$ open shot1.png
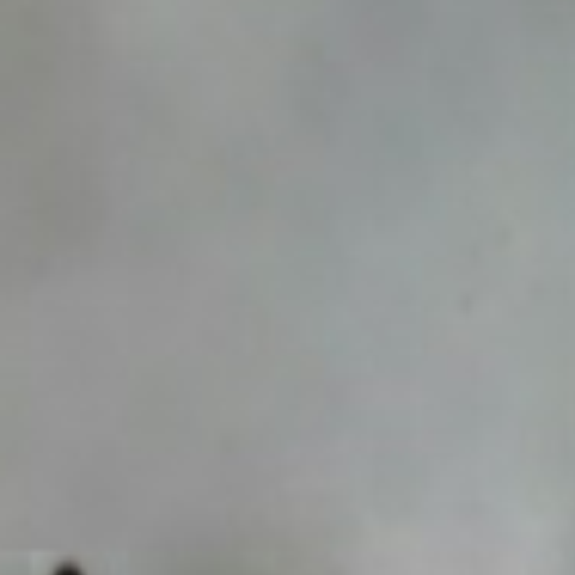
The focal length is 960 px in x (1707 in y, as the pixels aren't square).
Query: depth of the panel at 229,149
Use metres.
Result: 0.110 meters.
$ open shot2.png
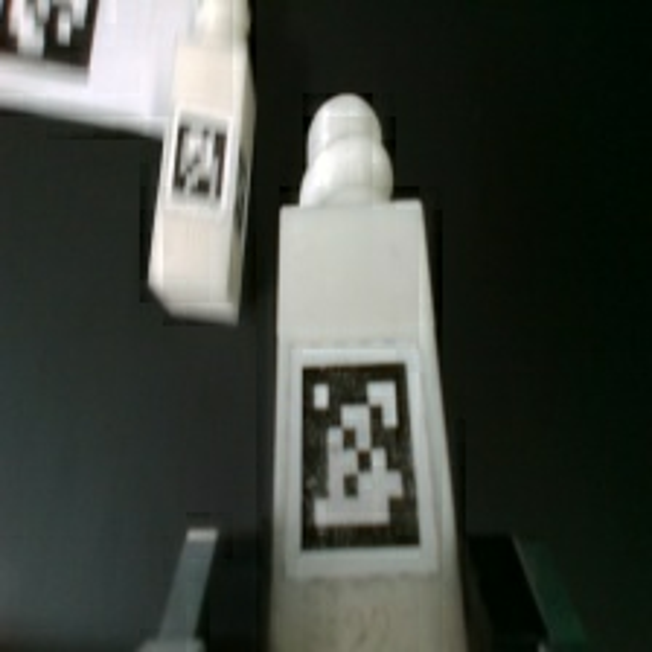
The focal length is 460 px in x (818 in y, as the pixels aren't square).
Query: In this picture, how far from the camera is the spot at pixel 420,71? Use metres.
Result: 0.229 meters.
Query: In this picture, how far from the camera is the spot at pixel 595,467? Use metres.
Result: 0.208 meters.
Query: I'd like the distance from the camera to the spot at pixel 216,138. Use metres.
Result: 0.189 meters.
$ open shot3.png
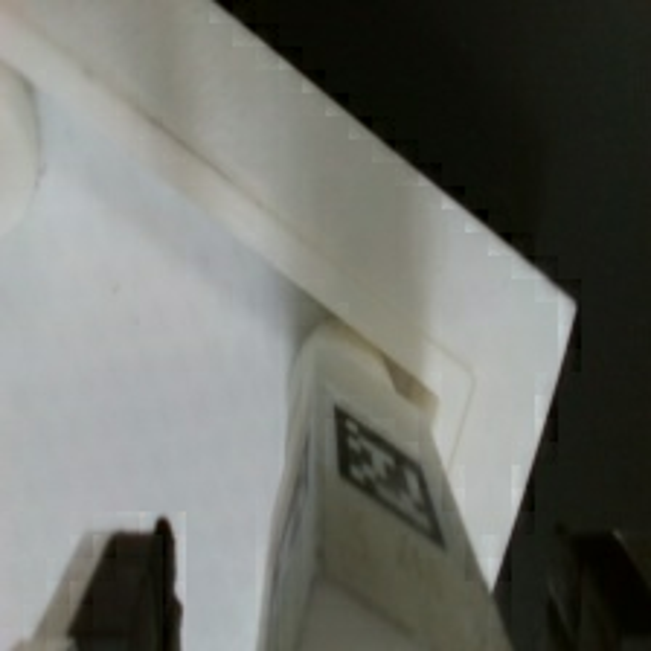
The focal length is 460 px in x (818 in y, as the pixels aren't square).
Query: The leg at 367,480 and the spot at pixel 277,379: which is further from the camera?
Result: The spot at pixel 277,379.
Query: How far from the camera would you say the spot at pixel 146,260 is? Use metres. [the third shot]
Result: 0.140 meters.
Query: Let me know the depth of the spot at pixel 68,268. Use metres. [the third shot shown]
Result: 0.139 meters.
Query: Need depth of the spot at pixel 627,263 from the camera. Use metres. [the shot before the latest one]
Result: 0.221 meters.
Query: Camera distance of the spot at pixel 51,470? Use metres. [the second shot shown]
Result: 0.197 meters.
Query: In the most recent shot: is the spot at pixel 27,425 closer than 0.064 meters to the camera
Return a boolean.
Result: False
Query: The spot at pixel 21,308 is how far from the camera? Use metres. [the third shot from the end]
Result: 0.117 meters.
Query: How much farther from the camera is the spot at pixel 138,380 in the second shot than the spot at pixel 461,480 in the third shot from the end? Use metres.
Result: 0.086 meters.
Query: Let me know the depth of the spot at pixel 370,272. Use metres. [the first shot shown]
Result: 0.112 meters.
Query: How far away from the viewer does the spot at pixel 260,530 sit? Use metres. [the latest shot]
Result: 0.152 meters.
